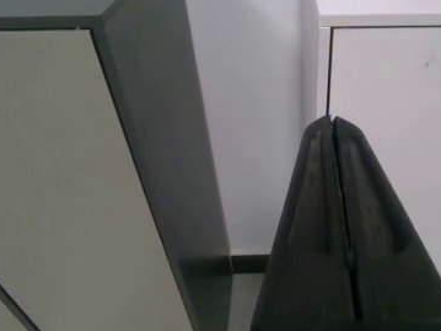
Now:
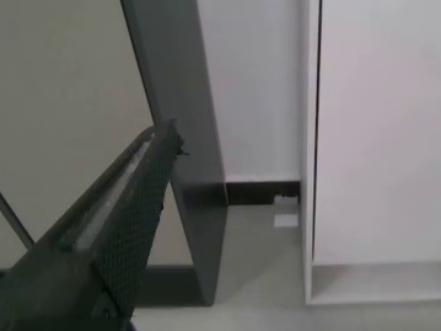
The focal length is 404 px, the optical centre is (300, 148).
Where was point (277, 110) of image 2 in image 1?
[280, 195]
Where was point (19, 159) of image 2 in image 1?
[42, 284]
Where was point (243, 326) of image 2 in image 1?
out of view
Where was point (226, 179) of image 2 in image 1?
[231, 252]
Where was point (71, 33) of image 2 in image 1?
[96, 200]
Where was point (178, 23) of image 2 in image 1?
[190, 150]
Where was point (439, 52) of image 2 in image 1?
[432, 209]
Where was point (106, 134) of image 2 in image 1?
[124, 267]
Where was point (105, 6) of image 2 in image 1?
[127, 182]
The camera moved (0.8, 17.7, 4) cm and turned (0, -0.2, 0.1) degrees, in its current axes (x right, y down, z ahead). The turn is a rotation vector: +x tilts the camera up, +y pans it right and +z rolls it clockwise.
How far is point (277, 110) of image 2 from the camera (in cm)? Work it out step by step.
Same point in image 1: (280, 195)
Lens distortion: small
Corrected for the turn = (280, 195) rotated by (0, 0.2, -0.1) degrees = (281, 195)
Disparity in y = 195 - 110 = 85 px
Pixels from centre = 195 - 148 = 47 px
Depth = (focal length * move down - pixels from centre * move ahead) / disparity = (404 * 17.7 - 47 * 4) / 85 = (7150.8 - 188) / 85 = 6962.8 / 85 = 81.9 cm
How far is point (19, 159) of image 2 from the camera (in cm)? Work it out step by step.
Same point in image 1: (42, 284)
Lens distortion: small
Corrected for the turn = (42, 284) rotated by (0, 0.2, -0.1) degrees = (44, 284)
Disparity in y = 284 - 159 = 125 px
Pixels from centre = 284 - 148 = 136 px
Depth = (focal length * move down - pixels from centre * move ahead) / disparity = (404 * 17.7 - 136 * 4) / 125 = (7150.8 - 544) / 125 = 6606.8 / 125 = 52.9 cm
